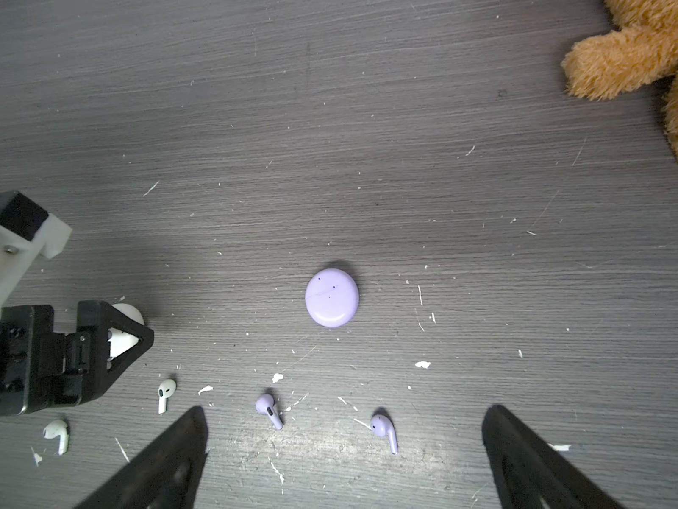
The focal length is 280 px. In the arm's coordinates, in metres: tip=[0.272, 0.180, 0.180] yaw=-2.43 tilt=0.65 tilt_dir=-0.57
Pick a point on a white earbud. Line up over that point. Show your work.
White earbud: pixel (166, 387)
Going straight down, the gripper lands at: (384, 347)
Error right in the image ~ -0.213 m
Error up in the image ~ -0.040 m
Image right, in the arm's axes = (cos(yaw), sin(yaw)) = (cos(-2.43), sin(-2.43)) = (-0.757, -0.653)
Image up, in the arm's axes = (-sin(yaw), cos(yaw)) = (0.653, -0.757)
Move = error right * image right + error up * image up = -0.213 * (-0.757, -0.653) + (-0.040) * (0.653, -0.757) = (0.135, 0.169) m
Goal = tip + move = (0.272, 0.180) + (0.135, 0.169) = (0.407, 0.349) m
Length of the move = sqrt(0.135**2 + 0.169**2) = 0.216 m
Lined up already (within 0.02 m)? 0.216 >= 0.02, so no
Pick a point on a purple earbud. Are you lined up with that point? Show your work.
Purple earbud: pixel (381, 425)
Going straight down, the gripper lands at: (384, 347)
Error right in the image ~ -0.003 m
Error up in the image ~ -0.059 m
Image right, in the arm's axes = (cos(yaw), sin(yaw)) = (cos(-2.43), sin(-2.43)) = (-0.757, -0.653)
Image up, in the arm's axes = (-sin(yaw), cos(yaw)) = (0.653, -0.757)
Move = error right * image right + error up * image up = -0.003 * (-0.757, -0.653) + (-0.059) * (0.653, -0.757) = (-0.036, 0.047) m
Goal = tip + move = (0.272, 0.180) + (-0.036, 0.047) = (0.236, 0.227) m
Length of the move = sqrt((-0.036)**2 + 0.047**2) = 0.059 m
Lined up (within 0.02 m)? 0.059 >= 0.02, so no
